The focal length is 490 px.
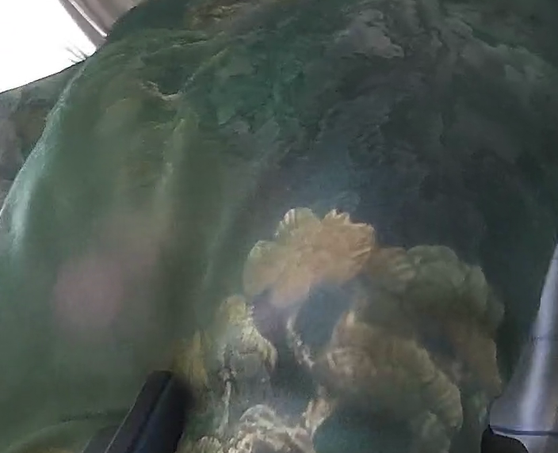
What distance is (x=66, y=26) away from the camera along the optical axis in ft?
6.615

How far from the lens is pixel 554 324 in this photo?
0.192m

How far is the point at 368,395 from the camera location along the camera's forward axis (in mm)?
85

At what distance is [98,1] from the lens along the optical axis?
5.740ft

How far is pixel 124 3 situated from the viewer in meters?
1.817

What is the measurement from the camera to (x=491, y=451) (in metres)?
0.087
